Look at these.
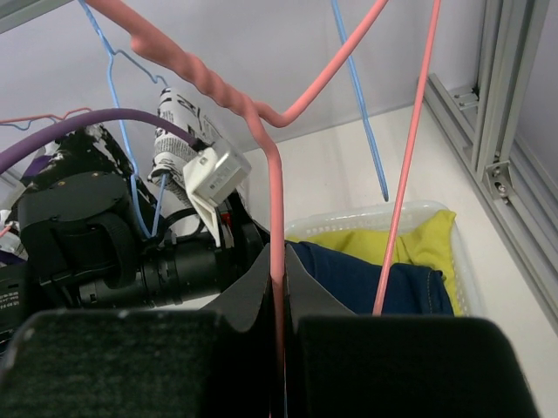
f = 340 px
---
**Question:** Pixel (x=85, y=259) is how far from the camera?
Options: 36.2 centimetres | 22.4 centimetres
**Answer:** 22.4 centimetres

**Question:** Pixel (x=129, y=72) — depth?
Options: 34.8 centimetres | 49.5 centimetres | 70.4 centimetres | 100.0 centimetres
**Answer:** 70.4 centimetres

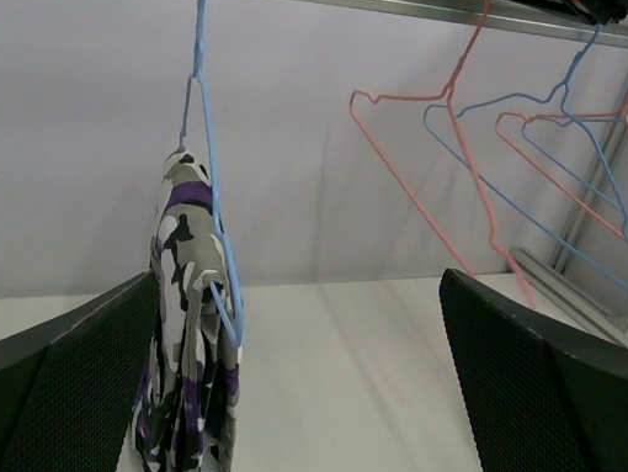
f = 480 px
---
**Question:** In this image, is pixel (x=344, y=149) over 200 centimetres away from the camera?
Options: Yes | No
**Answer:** No

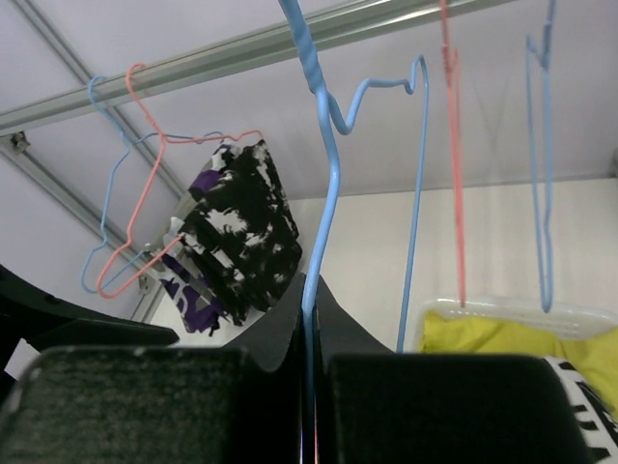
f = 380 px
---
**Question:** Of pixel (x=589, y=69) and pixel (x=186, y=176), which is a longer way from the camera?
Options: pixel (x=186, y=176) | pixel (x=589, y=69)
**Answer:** pixel (x=186, y=176)

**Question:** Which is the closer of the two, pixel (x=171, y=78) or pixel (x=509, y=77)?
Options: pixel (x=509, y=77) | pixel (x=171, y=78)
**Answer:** pixel (x=171, y=78)

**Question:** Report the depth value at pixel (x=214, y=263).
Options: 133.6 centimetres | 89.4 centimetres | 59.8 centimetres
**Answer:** 59.8 centimetres

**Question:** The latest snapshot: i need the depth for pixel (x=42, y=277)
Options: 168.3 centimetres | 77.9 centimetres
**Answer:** 77.9 centimetres

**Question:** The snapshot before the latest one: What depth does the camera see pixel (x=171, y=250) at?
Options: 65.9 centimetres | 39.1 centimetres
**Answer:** 39.1 centimetres

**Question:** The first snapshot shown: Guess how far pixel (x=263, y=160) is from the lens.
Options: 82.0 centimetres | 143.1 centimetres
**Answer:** 82.0 centimetres

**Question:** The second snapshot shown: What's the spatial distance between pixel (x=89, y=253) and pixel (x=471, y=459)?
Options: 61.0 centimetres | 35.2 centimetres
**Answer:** 61.0 centimetres

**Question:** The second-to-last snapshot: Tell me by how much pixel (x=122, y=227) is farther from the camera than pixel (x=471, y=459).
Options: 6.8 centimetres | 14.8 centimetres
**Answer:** 14.8 centimetres

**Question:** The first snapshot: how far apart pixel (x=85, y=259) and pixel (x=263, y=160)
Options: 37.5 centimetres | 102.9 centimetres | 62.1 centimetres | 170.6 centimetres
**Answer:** 62.1 centimetres

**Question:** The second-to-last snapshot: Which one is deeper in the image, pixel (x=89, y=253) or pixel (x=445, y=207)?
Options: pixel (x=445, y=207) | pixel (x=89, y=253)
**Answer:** pixel (x=445, y=207)

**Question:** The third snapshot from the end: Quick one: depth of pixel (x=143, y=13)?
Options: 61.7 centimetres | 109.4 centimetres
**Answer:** 61.7 centimetres

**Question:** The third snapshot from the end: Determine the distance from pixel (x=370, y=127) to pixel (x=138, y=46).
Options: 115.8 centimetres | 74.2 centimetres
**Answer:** 74.2 centimetres

